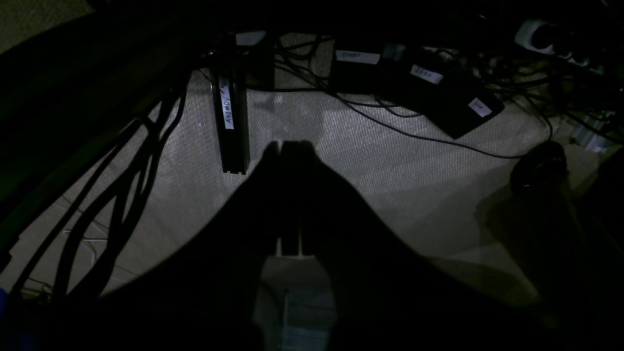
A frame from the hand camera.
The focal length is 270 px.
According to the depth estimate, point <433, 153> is 40.4cm from the camera.
